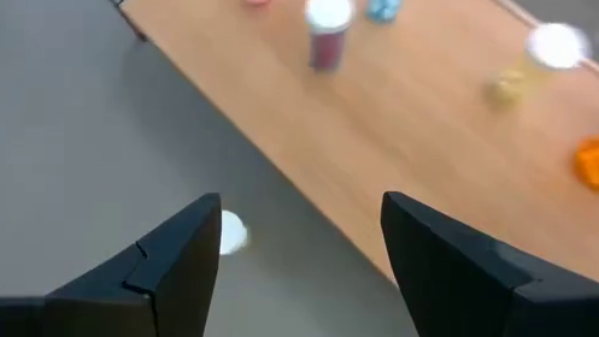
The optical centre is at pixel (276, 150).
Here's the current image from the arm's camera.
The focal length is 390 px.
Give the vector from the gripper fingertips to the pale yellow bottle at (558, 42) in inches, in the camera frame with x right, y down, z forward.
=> (5.5, -2.9, 3.6)
